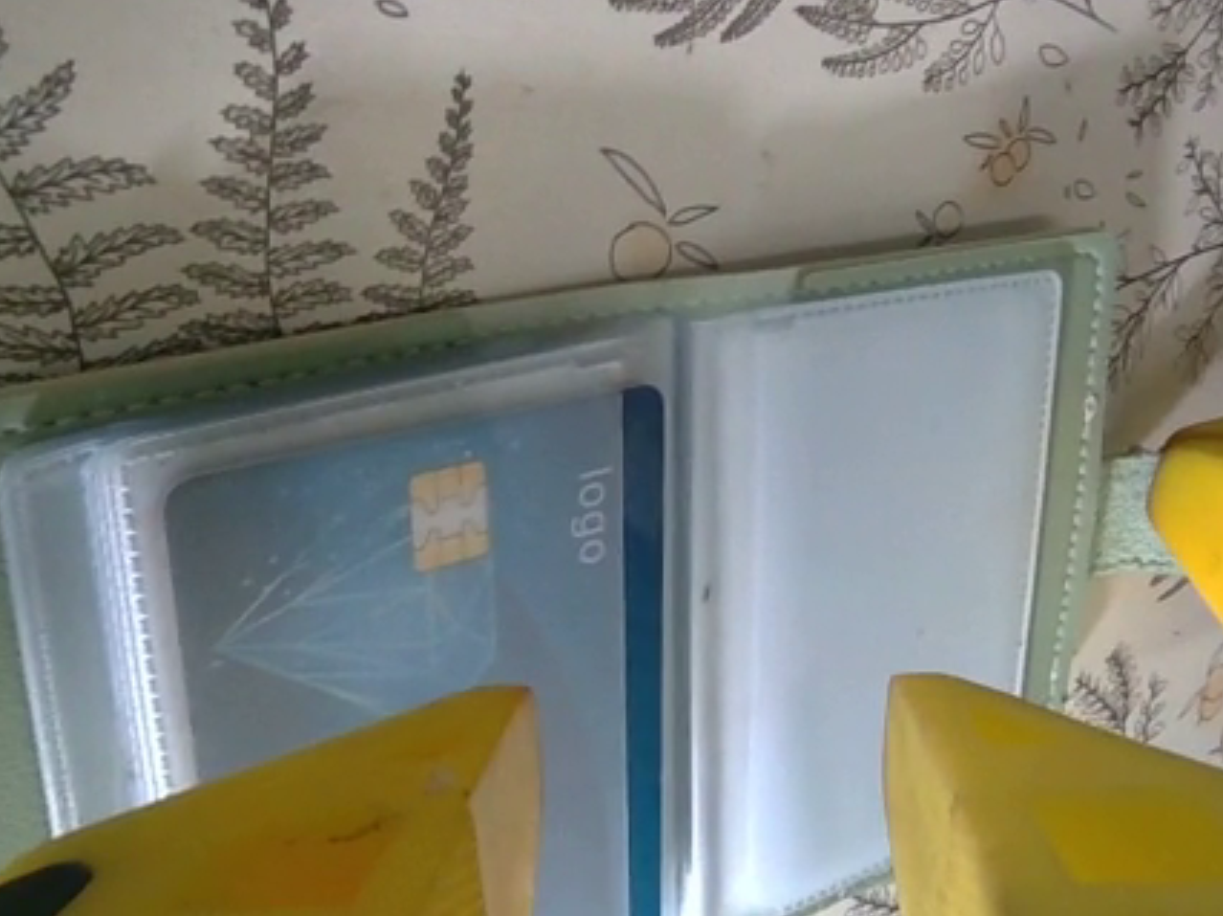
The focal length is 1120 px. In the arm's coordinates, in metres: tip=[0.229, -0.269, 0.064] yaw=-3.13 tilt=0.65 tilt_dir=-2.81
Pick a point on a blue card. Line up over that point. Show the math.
Blue card: pixel (411, 598)
Spot straight below the gripper: (507, 566)
Error right in the image ≈ -0.011 m
Error up in the image ≈ -0.001 m
Image right, in the arm's axes = (cos(yaw), sin(yaw)) = (cos(-3.13), sin(-3.13)) = (-1.000, -0.012)
Image up, in the arm's axes = (-sin(yaw), cos(yaw)) = (0.012, -1.000)
Move = error right × image right + error up × image up = -0.011 × (-1.000, -0.012) + (-0.001) × (0.012, -1.000) = (0.011, 0.001) m
Target = tip + move = (0.229, -0.269) + (0.011, 0.001) = (0.240, -0.268) m
Distance to move = √(0.011² + 0.001²) = 0.011 m
Lined up before the move (within 0.02 m)? 0.011 < 0.02, so yes
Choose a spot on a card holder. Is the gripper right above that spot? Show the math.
Card holder: pixel (871, 526)
Spot straight below the gripper: (507, 566)
Error right in the image ≈ 0.056 m
Error up in the image ≈ -0.011 m, ignoring height (the point only appears above the landing spot because of the viewpoint)
Image right, in the arm's axes = (cos(yaw), sin(yaw)) = (cos(-3.13), sin(-3.13)) = (-1.000, -0.012)
Image up, in the arm's axes = (-sin(yaw), cos(yaw)) = (0.012, -1.000)
Move = error right × image right + error up × image up = 0.056 × (-1.000, -0.012) + (-0.011) × (0.012, -1.000) = (-0.056, 0.010) m
Target = tip + move = (0.229, -0.269) + (-0.056, 0.010) = (0.173, -0.259) m
Distance to move = √((-0.056)² + 0.010²) = 0.057 m
Lined up (within 0.02 m)? 0.057 ≥ 0.02, so no
